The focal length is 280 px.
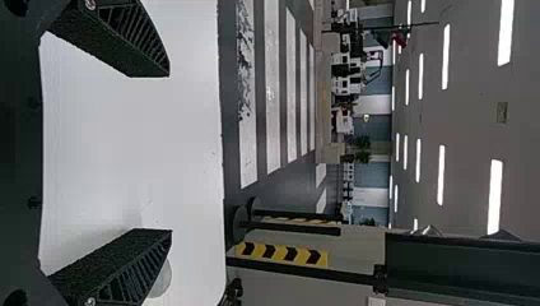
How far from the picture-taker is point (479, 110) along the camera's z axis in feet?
13.036

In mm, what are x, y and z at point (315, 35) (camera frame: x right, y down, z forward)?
(895, -2560, 6049)

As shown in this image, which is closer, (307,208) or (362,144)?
(307,208)

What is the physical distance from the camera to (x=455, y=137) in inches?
194.97

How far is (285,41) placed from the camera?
3.873 meters

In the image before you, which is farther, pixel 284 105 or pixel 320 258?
pixel 284 105

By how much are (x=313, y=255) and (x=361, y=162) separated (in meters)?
11.604

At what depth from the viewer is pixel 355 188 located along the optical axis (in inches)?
524.50

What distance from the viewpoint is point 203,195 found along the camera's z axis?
0.527 metres

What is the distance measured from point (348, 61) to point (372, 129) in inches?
200.36

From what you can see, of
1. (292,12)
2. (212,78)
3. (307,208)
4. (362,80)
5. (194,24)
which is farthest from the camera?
(362,80)

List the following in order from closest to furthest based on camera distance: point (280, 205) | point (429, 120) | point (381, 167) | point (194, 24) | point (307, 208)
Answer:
point (194, 24), point (280, 205), point (307, 208), point (429, 120), point (381, 167)

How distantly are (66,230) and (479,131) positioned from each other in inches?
191.76

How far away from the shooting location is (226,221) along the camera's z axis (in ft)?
7.341

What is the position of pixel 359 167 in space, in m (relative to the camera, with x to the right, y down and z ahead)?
(4.092, 0.761, 13.257)

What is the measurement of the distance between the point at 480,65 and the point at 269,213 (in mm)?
3778

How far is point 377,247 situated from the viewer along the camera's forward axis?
2324 mm

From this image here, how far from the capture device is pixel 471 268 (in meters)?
1.290

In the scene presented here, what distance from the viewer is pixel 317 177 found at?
23.047 feet

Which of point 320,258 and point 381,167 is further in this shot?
point 381,167

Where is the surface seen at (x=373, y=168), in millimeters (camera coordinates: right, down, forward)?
(4687, 809, 13032)

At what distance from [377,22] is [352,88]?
5.155m

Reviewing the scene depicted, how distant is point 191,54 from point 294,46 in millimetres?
4193
